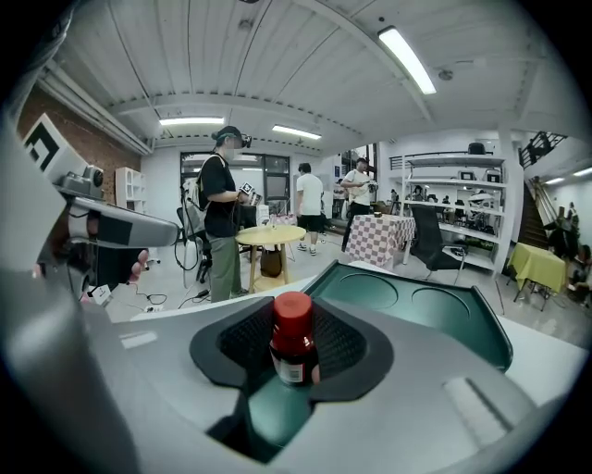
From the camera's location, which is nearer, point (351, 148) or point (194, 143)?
point (194, 143)

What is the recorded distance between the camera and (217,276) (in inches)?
40.21

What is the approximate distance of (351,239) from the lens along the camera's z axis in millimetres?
2055

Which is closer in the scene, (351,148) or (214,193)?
(214,193)

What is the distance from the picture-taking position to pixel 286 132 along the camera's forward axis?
350.4 centimetres

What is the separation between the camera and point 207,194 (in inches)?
33.33

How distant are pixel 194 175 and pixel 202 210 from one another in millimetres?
3731

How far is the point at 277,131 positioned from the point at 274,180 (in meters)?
1.717

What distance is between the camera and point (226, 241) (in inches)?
39.56

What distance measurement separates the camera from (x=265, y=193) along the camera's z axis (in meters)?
4.776

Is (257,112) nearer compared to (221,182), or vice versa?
(221,182)

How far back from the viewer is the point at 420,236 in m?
1.273

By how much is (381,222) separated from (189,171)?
482.7 cm

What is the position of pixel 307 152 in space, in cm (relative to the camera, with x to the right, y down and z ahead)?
(47.2, -291.6, 475.6)

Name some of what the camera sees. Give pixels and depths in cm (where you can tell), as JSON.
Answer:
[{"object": "small bottle", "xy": [294, 345]}, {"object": "round wooden table", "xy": [270, 236], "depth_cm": 105.1}]

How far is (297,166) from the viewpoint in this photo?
4.792 meters

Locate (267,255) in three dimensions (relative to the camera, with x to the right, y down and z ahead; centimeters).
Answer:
(-25.5, 23.3, 129.5)

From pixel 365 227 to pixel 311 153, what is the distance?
4.195m
